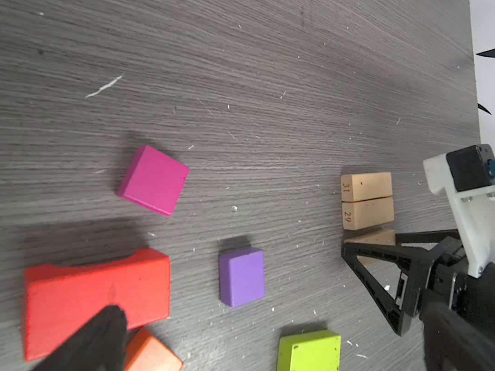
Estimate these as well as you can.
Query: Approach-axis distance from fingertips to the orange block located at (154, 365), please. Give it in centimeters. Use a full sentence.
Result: Looking down the gripper's axis, the fingertips are behind the orange block located at (154, 365) by 4.0 centimeters.
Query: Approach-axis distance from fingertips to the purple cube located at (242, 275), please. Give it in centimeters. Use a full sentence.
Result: Looking down the gripper's axis, the fingertips are behind the purple cube located at (242, 275) by 9.0 centimeters.
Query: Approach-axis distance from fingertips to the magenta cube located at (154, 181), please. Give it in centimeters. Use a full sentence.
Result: Looking down the gripper's axis, the fingertips are behind the magenta cube located at (154, 181) by 8.9 centimeters.
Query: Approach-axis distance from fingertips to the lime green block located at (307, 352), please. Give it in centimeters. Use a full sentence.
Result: Looking down the gripper's axis, the fingertips are behind the lime green block located at (307, 352) by 8.8 centimeters.
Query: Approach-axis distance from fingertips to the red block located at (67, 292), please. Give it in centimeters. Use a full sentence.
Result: Looking down the gripper's axis, the fingertips are behind the red block located at (67, 292) by 3.3 centimeters.
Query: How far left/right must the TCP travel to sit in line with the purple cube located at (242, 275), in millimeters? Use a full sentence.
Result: The TCP must translate sideways to align with the purple cube located at (242, 275), by 18 millimeters left.
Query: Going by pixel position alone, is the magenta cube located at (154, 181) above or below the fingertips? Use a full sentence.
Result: In the image, the magenta cube located at (154, 181) is above the fingertips.
